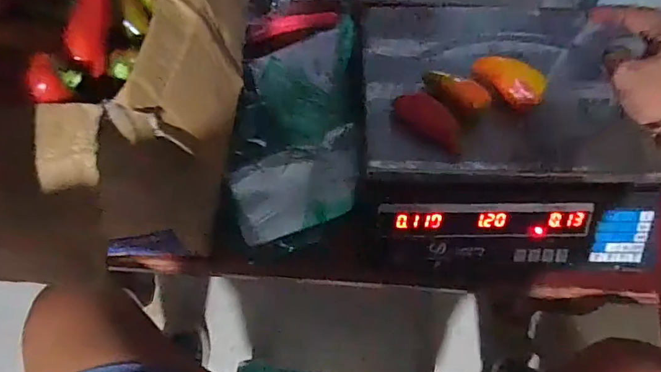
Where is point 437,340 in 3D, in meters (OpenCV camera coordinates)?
(0.213, 0.308, 0.936)

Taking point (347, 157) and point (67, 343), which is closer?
point (67, 343)

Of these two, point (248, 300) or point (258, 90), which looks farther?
point (248, 300)

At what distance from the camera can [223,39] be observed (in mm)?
420

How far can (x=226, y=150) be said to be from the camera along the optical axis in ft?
1.84

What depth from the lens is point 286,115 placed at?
2.174ft

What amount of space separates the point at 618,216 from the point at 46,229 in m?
0.56

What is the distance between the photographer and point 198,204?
51.9cm

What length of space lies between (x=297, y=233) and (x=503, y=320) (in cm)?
56.1

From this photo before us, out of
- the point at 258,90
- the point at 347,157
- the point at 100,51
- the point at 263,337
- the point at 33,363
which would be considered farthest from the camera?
the point at 263,337

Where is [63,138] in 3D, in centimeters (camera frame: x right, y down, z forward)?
(-16.8, -3.0, 29.4)

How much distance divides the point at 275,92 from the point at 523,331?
69.1 cm

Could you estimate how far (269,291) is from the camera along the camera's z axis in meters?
0.94

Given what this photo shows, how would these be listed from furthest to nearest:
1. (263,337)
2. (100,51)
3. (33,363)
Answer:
(263,337), (33,363), (100,51)

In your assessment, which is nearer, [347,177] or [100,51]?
[100,51]

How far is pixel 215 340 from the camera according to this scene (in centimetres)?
93.5

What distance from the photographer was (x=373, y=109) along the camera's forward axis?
0.53m

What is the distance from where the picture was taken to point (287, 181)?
1.921ft

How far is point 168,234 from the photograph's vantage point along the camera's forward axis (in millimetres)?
489

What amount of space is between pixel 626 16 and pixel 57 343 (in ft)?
2.02

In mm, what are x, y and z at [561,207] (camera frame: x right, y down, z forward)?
(258, 24, 534)

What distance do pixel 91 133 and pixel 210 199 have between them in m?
0.25

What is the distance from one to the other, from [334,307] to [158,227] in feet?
1.77
